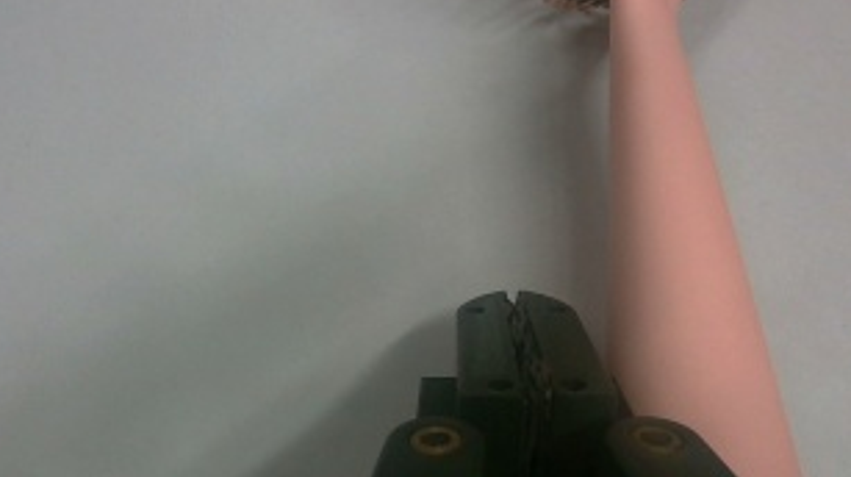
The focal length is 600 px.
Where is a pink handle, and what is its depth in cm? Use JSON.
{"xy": [688, 353], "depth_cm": 8.4}
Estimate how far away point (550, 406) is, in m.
0.074
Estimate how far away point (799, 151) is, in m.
0.128
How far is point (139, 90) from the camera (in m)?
0.127
